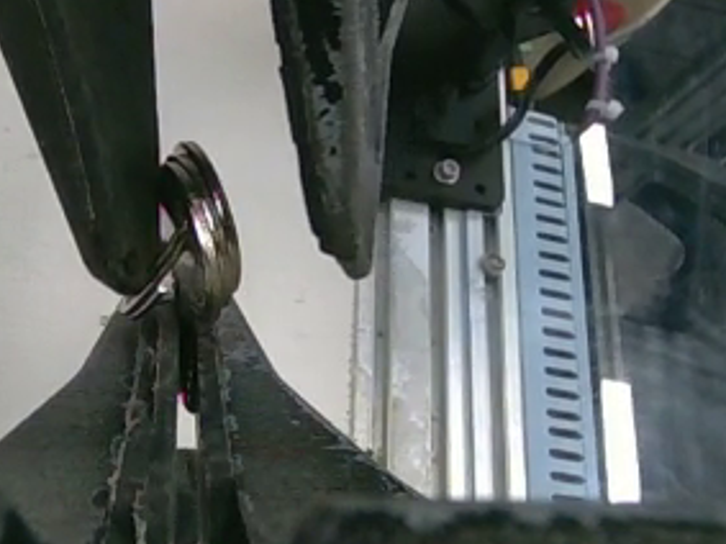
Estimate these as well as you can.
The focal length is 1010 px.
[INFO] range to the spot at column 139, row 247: 11 centimeters
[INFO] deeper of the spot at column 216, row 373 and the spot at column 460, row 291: The spot at column 460, row 291
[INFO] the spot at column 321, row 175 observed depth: 10 centimeters
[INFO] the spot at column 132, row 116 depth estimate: 11 centimeters
